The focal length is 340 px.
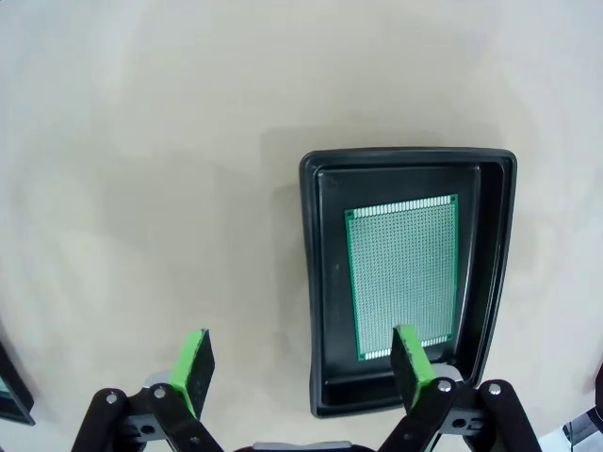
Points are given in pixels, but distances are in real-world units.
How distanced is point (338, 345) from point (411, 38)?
0.725ft

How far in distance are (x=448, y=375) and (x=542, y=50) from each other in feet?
0.818

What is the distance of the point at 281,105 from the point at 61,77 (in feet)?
0.523

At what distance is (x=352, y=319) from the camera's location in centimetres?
23.8

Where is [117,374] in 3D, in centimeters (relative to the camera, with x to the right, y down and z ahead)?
(-16.0, 12.5, 24.7)

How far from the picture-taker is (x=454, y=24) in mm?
183

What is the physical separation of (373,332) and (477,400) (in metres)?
0.162

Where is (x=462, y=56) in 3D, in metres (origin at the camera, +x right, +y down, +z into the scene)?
(0.109, -0.118, 0.191)

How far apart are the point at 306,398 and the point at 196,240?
0.160 meters

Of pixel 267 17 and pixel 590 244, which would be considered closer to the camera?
pixel 267 17

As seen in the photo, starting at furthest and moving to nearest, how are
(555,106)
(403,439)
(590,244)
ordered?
(590,244)
(555,106)
(403,439)

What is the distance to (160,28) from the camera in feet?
0.576

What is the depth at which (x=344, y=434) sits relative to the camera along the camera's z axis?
280mm

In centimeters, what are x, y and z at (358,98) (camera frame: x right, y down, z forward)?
(3.5, -8.2, 19.7)

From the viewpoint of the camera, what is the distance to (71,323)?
0.230 meters

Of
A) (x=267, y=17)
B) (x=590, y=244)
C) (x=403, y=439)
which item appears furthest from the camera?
(x=590, y=244)

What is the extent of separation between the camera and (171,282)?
22.4cm

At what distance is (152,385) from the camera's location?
10.2cm

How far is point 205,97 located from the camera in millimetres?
191

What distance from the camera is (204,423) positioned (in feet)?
0.876

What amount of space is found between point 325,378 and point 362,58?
227 mm

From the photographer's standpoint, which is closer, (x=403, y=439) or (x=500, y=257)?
(x=403, y=439)

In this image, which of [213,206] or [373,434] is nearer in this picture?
[213,206]
